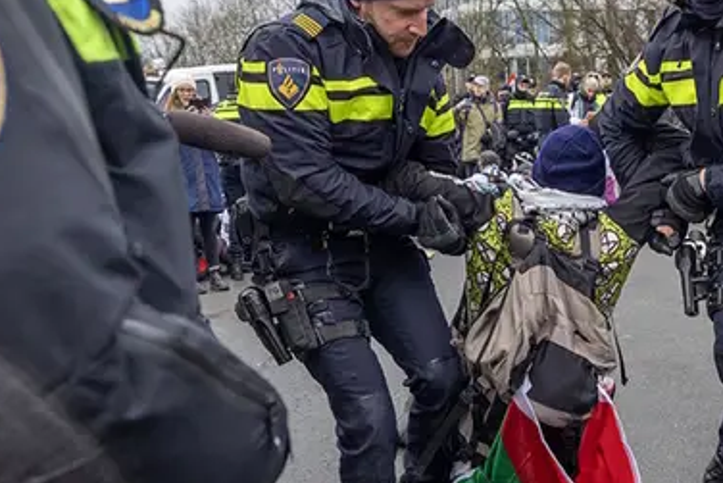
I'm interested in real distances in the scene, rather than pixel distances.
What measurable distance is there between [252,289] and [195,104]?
6.32 metres

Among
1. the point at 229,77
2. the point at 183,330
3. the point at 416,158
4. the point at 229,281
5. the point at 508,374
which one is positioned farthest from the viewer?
the point at 229,77

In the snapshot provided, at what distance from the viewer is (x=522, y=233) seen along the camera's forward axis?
3165 millimetres

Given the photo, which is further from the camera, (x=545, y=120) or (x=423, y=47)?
(x=545, y=120)

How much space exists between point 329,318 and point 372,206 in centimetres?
37

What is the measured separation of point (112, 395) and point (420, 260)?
255cm

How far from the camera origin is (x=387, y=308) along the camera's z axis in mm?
3349

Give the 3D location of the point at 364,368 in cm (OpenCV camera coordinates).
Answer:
(1, 39, 312)

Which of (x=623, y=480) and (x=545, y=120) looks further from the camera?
(x=545, y=120)

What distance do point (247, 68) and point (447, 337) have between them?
1.08 m

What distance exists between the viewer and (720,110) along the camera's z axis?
3.25m

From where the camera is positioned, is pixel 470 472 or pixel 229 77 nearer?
pixel 470 472

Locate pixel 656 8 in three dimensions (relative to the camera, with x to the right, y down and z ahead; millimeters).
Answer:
(8987, -7090, 31665)

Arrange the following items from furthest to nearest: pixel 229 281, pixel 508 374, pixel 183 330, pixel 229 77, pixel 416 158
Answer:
pixel 229 77 → pixel 229 281 → pixel 416 158 → pixel 508 374 → pixel 183 330

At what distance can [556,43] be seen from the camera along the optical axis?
3898cm

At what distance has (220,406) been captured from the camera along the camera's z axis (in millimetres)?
1054

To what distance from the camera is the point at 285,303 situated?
3.14 m

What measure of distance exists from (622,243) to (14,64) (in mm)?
2610

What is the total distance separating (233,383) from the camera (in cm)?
108

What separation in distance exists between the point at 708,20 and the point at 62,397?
2.78m

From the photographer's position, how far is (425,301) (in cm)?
339

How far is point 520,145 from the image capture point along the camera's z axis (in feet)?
53.4

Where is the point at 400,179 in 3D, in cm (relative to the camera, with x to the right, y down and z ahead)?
(13, -20, 336)
